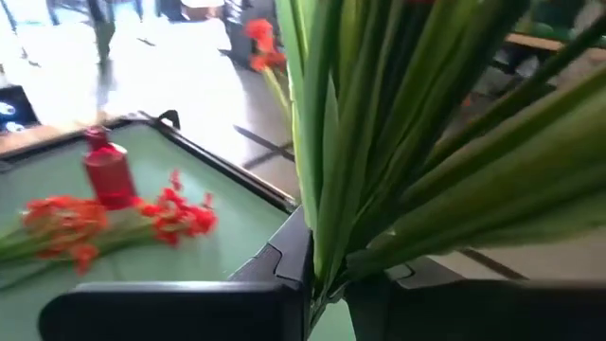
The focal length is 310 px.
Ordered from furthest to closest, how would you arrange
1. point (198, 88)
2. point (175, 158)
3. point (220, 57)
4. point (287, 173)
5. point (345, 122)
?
point (220, 57) → point (198, 88) → point (287, 173) → point (175, 158) → point (345, 122)

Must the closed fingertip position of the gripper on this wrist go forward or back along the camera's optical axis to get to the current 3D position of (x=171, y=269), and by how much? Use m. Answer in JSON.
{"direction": "forward", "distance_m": 0.299}

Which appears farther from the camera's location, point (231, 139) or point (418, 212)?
point (231, 139)

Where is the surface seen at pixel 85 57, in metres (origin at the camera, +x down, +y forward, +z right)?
(-1.207, 3.296, -2.339)

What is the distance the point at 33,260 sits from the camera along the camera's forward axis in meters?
0.399

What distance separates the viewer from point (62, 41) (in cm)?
322.1

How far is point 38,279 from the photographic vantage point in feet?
1.244

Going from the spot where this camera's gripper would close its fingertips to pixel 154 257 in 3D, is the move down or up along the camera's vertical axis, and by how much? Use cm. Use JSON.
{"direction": "down", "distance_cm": 10.2}

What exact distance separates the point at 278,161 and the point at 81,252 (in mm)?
1773

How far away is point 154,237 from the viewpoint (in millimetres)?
435

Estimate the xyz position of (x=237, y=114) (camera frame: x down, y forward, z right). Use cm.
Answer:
(-48.6, 273.1, -57.6)

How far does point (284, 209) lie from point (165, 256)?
19.0cm

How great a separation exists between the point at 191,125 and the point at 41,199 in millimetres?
2086

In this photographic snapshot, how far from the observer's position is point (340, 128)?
0.072 m

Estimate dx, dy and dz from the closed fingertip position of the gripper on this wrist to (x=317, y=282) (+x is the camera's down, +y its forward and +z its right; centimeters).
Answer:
(1.1, -2.9, -0.7)

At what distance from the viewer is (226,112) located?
273.3 cm

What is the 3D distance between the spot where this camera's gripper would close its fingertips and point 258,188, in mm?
443

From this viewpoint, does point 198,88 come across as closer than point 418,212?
No

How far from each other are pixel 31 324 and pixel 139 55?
13.464ft

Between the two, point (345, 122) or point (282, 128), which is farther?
point (282, 128)

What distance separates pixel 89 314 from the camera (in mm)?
34

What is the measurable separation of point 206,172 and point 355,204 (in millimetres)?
547

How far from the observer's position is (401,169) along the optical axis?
0.247 feet

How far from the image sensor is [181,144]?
655 millimetres

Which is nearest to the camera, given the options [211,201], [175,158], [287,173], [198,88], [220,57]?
[211,201]

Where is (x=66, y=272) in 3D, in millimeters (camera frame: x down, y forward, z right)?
(132, 390, -301)

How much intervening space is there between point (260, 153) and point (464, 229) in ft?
7.126
